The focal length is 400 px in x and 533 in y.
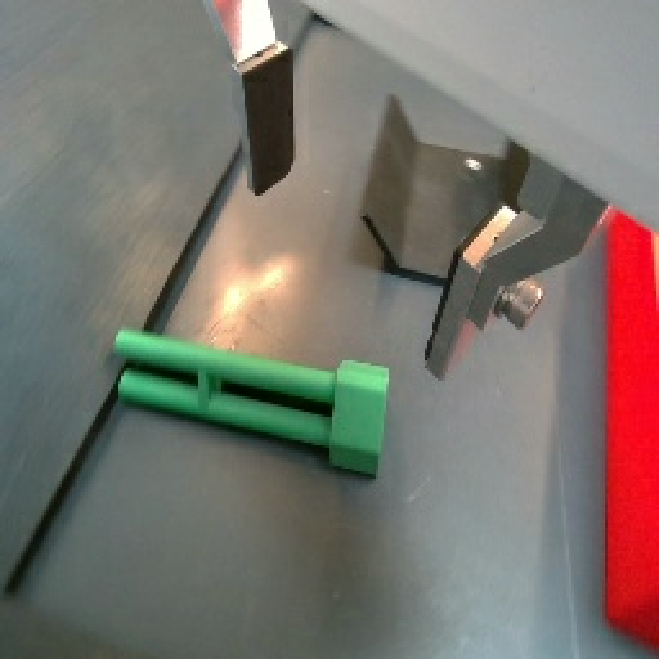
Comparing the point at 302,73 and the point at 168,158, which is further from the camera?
the point at 302,73

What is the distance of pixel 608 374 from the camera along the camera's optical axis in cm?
23.9

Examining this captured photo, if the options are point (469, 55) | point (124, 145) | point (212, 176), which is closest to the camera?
point (469, 55)

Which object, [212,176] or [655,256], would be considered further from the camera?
[212,176]

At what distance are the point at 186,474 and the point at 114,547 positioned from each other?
0.041 metres

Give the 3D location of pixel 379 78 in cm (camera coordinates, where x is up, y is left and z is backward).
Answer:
(19.7, -6.0, -41.5)

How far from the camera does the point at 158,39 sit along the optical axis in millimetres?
308

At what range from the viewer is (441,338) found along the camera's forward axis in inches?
4.84

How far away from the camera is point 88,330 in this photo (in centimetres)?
22.6

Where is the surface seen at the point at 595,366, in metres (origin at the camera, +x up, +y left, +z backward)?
(-0.016, -0.168, -0.244)

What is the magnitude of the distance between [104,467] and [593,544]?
0.252 m

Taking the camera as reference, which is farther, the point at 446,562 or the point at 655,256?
the point at 655,256

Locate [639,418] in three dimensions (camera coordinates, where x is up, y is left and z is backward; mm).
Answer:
(-32, -155, -194)

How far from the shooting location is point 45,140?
233mm

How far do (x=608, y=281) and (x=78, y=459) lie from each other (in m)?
0.344

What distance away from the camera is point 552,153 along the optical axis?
6.3 cm

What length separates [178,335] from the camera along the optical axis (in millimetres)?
258

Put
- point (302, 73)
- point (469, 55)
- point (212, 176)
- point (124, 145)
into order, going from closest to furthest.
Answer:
point (469, 55) < point (124, 145) < point (212, 176) < point (302, 73)

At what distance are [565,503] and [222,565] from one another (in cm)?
17.3

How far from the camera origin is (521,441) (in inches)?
8.71

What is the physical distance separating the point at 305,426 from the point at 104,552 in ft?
0.354

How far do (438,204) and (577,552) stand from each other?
193mm

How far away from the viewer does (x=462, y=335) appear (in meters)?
0.119
